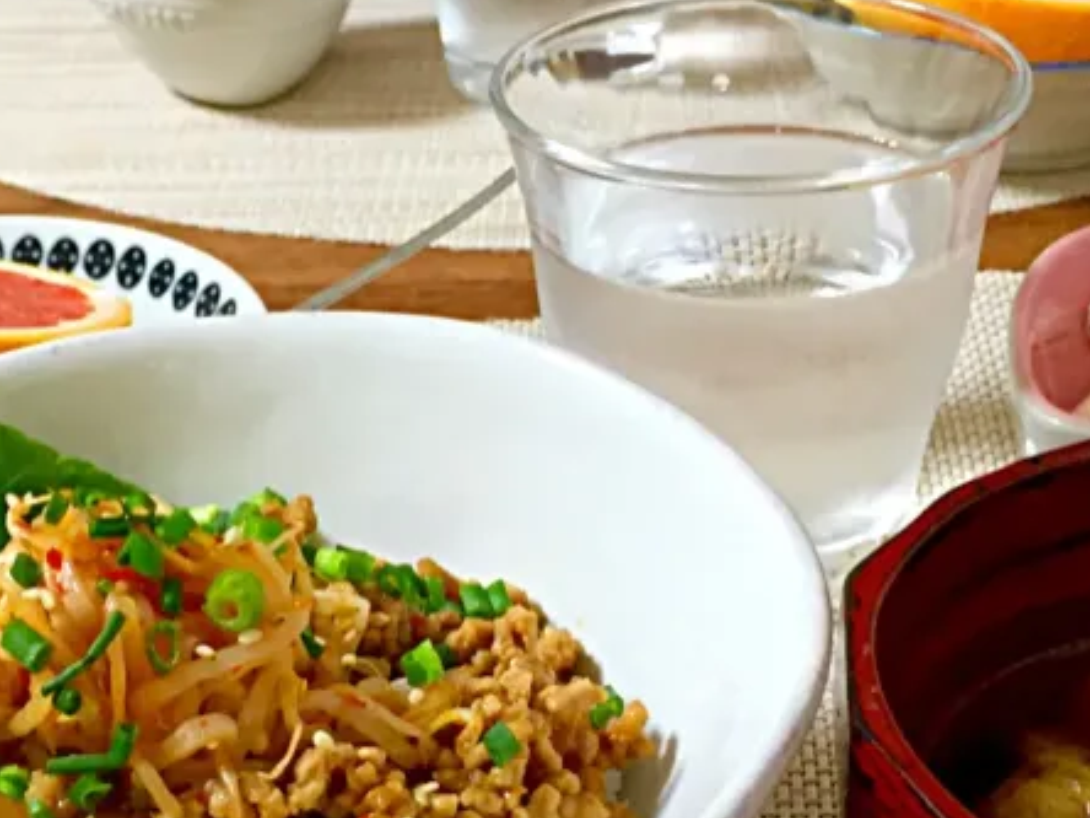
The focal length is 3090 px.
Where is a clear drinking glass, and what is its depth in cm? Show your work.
Position in the image: (772, 219)
Opposite edges: (639, 3), (914, 499)
Span in pixels = √((914 - 639)² + (499 - 3)²) = 567 px
Physical span ≈ 9.7 cm
Distance = focal length · physical span / span in pixels = 3090 · 9.7 / 567 = 52.9 cm
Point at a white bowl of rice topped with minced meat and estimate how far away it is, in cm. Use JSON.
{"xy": [170, 757], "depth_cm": 41.8}
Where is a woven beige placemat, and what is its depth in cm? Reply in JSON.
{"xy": [389, 89], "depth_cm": 72.8}
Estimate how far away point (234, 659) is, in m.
0.423
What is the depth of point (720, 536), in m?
0.446
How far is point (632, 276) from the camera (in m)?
0.524
